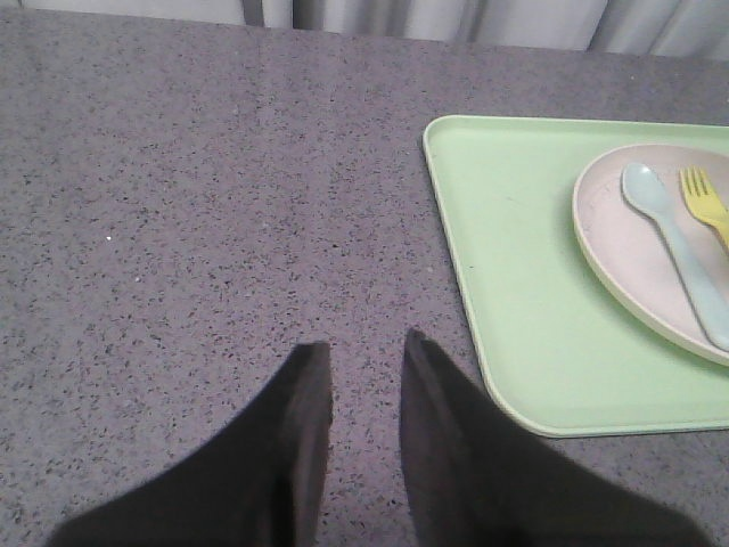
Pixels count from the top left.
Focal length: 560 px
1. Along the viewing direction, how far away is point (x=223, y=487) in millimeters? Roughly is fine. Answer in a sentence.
Looking through the camera, point (x=223, y=487) is about 66 mm away.
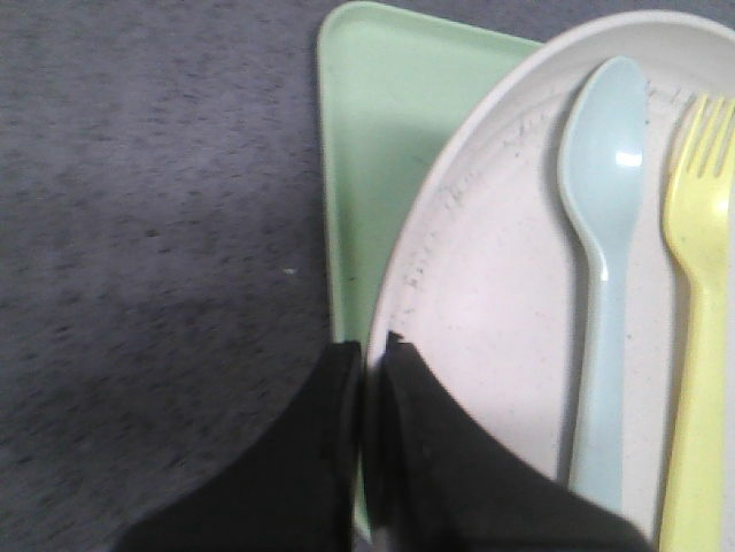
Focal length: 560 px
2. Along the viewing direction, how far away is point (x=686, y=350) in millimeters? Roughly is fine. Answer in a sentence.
Looking through the camera, point (x=686, y=350) is about 184 mm away.
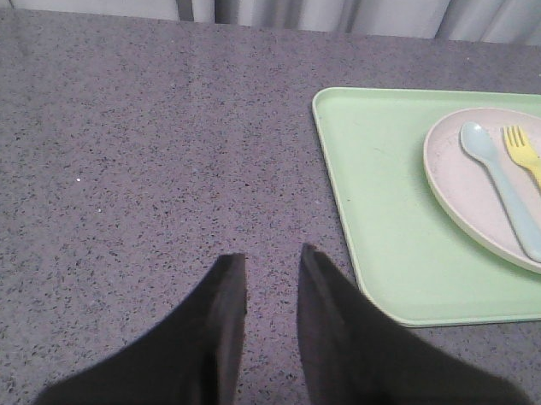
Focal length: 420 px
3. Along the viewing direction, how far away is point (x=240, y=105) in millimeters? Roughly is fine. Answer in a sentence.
Looking through the camera, point (x=240, y=105) is about 435 mm away.
